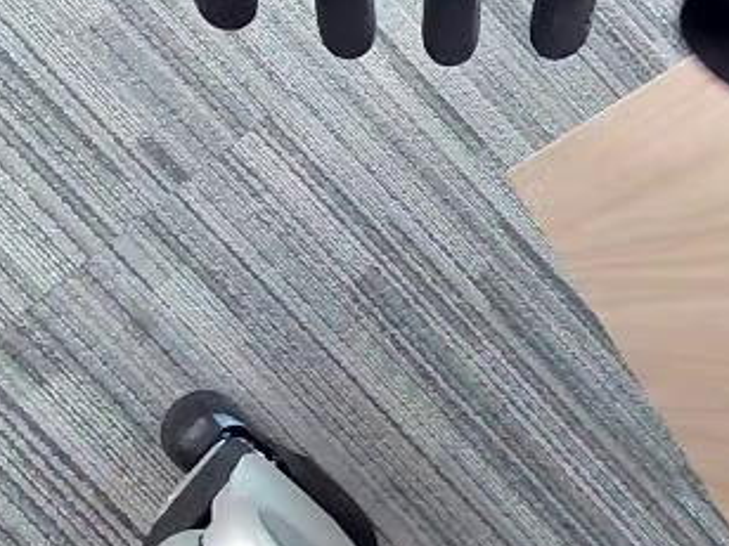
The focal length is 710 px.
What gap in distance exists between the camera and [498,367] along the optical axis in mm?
626

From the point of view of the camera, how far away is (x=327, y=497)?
23.03 inches

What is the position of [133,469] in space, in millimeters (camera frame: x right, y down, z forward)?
(-167, 140, 566)

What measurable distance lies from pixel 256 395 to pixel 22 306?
0.606ft

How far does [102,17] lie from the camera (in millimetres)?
588

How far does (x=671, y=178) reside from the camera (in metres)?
0.41

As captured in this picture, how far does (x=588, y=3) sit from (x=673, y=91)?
257 millimetres

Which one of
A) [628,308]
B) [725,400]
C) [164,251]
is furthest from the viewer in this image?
[164,251]

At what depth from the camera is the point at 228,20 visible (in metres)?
0.16

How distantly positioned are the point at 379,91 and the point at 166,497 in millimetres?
368

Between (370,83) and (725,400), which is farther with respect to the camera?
(370,83)

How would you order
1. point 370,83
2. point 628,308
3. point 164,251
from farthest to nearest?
point 370,83 → point 164,251 → point 628,308

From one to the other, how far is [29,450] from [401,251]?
0.31 m

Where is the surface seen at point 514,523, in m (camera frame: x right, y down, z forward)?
(0.126, 0.204, 0.615)

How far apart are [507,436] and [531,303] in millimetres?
114

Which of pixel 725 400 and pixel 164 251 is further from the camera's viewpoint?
pixel 164 251

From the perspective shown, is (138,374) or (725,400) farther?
(138,374)

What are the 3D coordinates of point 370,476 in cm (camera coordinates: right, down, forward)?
(0.7, 15.9, 59.8)

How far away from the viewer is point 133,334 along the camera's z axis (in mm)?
574

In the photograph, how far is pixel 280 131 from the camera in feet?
2.00

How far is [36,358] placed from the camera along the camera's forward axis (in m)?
0.56

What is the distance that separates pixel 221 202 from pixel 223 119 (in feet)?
0.23

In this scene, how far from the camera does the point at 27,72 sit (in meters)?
0.57
